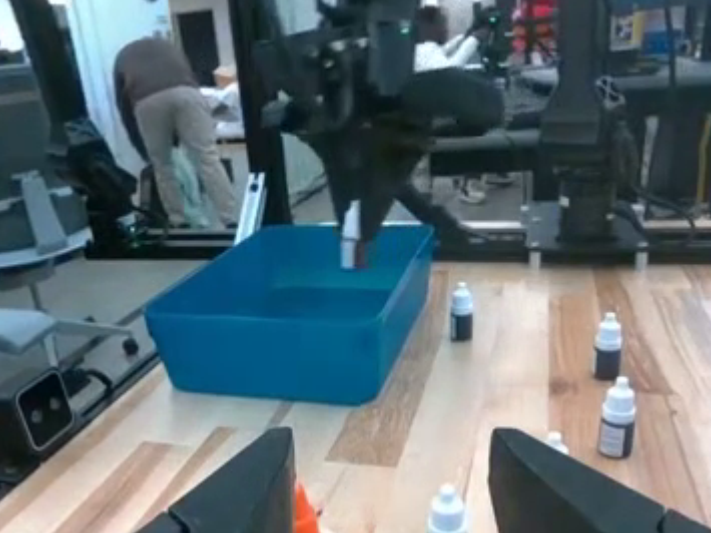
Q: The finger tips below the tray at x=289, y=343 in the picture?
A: Yes.
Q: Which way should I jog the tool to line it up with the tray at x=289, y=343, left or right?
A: Left.
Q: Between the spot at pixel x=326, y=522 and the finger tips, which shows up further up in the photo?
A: The finger tips.
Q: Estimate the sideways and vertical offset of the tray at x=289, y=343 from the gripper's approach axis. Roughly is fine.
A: 2 inches left, 4 inches down.
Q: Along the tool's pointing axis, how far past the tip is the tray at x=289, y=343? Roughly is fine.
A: 13 inches.
